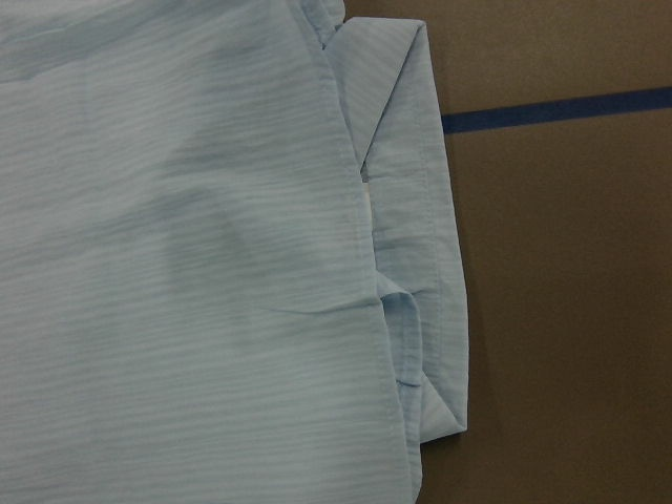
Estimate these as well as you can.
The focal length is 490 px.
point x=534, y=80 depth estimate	0.234 m
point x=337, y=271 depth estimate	0.245 m
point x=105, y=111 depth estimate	0.276 m
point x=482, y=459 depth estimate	0.231 m
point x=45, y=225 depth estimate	0.280 m
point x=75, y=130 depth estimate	0.280 m
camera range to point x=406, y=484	0.233 m
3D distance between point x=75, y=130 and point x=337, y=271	0.175 m
